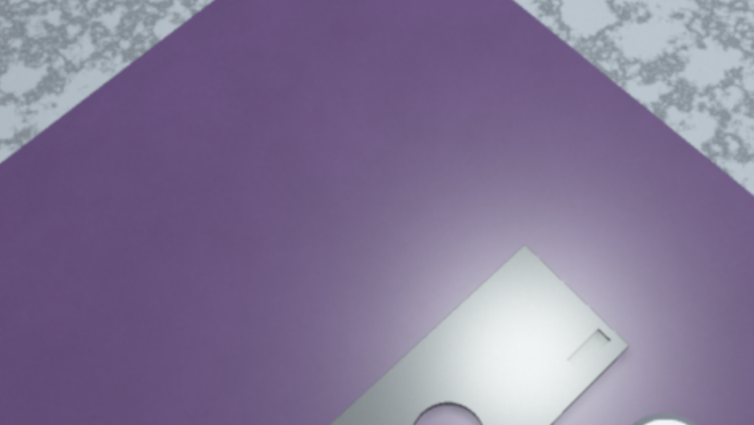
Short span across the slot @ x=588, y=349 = 11 mm
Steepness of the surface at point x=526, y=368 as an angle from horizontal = 0°
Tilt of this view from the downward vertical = 22°
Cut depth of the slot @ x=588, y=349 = 5 mm
